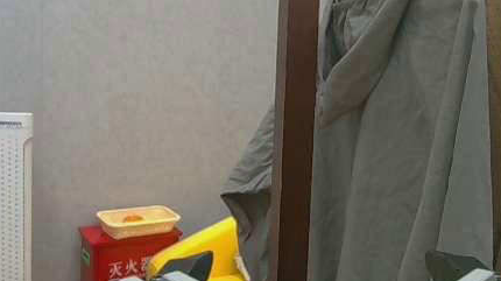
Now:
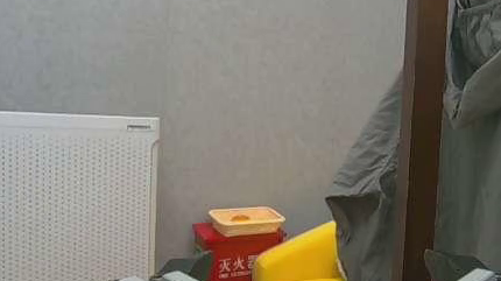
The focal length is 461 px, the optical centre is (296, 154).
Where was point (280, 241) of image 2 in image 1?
[175, 241]
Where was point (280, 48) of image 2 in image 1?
[171, 40]
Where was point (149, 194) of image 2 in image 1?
[23, 197]
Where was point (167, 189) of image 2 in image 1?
[47, 191]
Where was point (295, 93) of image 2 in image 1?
[189, 87]
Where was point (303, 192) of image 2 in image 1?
[200, 189]
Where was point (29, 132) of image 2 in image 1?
out of view
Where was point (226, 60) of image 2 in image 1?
[112, 51]
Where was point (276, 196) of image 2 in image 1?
[171, 194]
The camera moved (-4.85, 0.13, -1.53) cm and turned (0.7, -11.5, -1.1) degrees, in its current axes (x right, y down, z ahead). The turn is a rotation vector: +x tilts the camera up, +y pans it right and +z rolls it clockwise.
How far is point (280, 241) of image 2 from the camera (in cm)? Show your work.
In image 1: (175, 241)
Lens distortion: small
Without the rotation = (175, 241) rotated by (-0.7, 11.5, 1.1) degrees = (268, 243)
Parallax in x = 268 - 280 = -12 px
Pixels from centre = 268 - 296 = -28 px
Depth = (focal length * move right - pixels from centre * move ahead) / parallax = (461 * (-4.85) - (-28) * (-1.53)) / (-12) = (-2235.85 - 42.84) / (-12) = -2278.69 / (-12) = 189.9 cm
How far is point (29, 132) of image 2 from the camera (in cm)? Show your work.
In image 1: out of view, so can't triangulate
Depth by eye: about 133.8 cm
